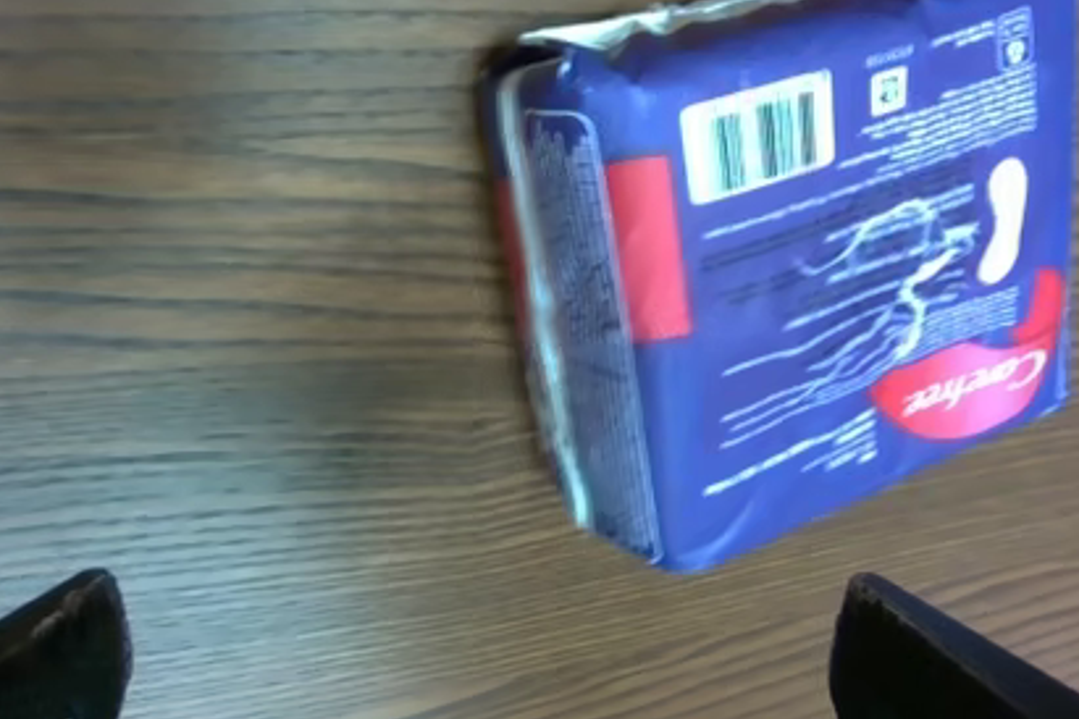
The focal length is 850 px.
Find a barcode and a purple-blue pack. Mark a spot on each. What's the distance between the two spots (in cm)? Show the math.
Barcode: at (765, 137), depth: about 16.6 cm
Purple-blue pack: at (802, 234), depth: about 17.5 cm
Offset across the image: about 2.1 cm
Depth offset = 17.5 - 16.6 = 0.9 cm
Total distance = sqrt(offset across the image^2 + depth offset^2) = sqrt(2.1^2 + 0.9^2) = 2.3 cm
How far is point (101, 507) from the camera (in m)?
0.201
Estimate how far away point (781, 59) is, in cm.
16.3
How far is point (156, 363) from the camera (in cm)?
19.6
